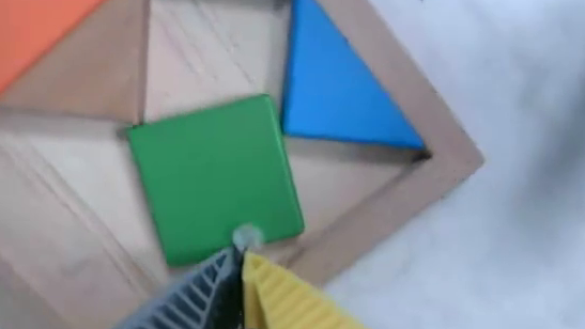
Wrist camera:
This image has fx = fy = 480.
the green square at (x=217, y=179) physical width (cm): 3.7
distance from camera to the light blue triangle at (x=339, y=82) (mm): 112
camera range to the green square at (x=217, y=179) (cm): 12.1
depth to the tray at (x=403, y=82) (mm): 114
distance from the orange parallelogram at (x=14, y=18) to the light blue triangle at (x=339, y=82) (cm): 7.4
